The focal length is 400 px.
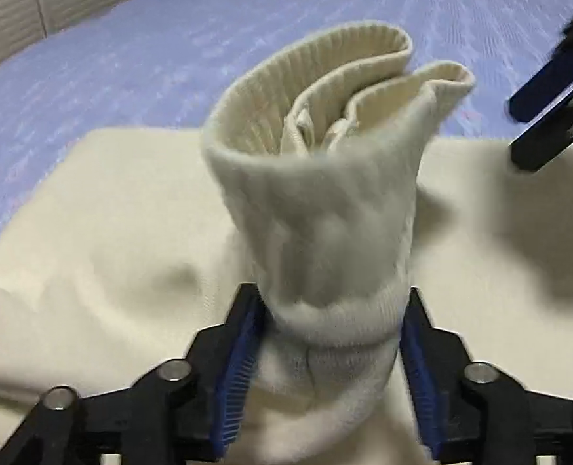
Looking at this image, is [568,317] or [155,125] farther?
[155,125]

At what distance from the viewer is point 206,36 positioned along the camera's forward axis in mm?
541

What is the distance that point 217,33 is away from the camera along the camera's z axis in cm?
54.8

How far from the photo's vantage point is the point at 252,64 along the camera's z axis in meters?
0.430

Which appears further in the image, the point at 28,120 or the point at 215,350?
the point at 28,120

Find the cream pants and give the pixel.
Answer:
(309, 170)

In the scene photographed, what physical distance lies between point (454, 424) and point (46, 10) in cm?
194.8

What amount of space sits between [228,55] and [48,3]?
5.017 ft

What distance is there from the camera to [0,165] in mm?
335

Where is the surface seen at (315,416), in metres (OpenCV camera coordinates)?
(0.008, 0.060, 0.122)

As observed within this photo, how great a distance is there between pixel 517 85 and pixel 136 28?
654mm

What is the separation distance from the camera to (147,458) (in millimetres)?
60

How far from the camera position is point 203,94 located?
1.253ft

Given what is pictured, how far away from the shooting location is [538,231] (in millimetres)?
205

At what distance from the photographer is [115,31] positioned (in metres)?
0.676

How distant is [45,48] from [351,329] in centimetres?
91.5

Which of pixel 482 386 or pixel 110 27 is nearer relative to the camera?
pixel 482 386

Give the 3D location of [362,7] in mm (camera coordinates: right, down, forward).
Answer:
(119, -373, 588)
